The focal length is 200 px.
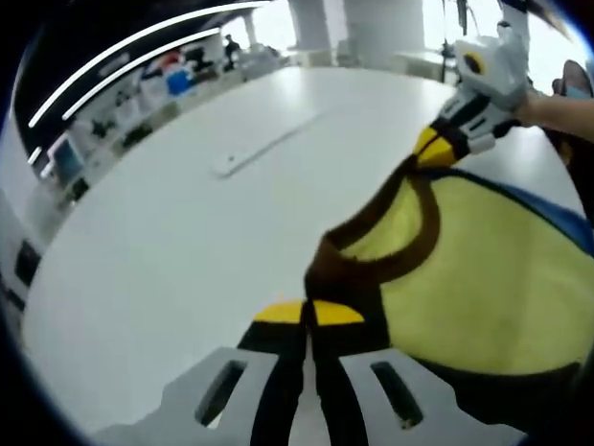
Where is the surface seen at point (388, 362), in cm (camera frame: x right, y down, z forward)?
(3.1, 4.9, 5.4)

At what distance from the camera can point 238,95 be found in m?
0.566

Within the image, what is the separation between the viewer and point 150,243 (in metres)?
0.193

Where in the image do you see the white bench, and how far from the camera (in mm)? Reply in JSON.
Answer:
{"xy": [165, 230], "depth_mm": 202}

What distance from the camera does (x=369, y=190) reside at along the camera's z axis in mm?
184

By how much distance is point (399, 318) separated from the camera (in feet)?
0.346

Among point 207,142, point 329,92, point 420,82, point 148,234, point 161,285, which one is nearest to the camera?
point 161,285

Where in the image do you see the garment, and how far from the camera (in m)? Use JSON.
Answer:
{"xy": [471, 269], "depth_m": 0.107}

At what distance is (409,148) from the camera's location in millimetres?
219

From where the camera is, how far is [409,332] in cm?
9.8

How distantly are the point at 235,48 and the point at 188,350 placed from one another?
14.958 ft

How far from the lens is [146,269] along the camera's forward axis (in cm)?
17.0

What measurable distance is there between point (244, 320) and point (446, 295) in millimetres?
139

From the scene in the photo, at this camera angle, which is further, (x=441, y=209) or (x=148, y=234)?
(x=148, y=234)

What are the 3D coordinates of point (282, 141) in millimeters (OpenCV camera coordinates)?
(-22, -116, 274)

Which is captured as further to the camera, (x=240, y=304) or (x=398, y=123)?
(x=398, y=123)

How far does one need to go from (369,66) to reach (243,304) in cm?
505.2

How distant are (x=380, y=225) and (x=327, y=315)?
90 millimetres

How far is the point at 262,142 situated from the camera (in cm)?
28.4
